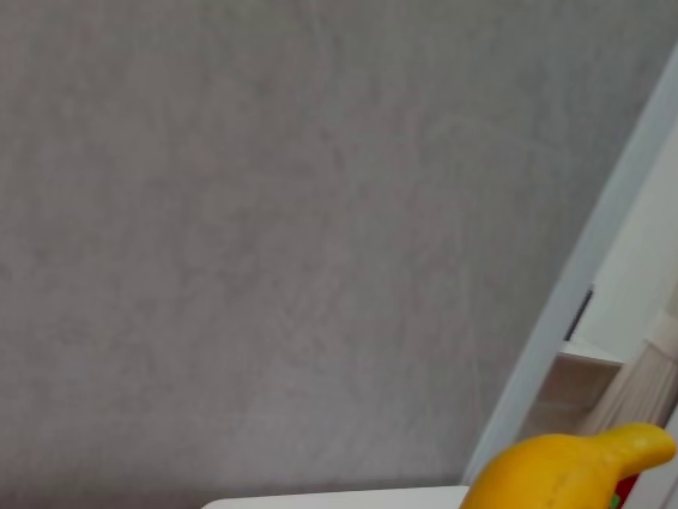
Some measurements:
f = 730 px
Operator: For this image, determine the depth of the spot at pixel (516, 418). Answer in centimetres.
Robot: about 83 centimetres
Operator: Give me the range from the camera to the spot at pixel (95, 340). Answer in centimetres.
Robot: about 49 centimetres
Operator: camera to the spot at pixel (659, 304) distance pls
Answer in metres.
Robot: about 1.97 metres
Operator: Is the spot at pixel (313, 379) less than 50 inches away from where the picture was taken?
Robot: yes
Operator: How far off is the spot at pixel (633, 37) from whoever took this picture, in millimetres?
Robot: about 680 millimetres
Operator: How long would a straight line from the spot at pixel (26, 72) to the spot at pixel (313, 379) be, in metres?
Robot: about 0.34 metres
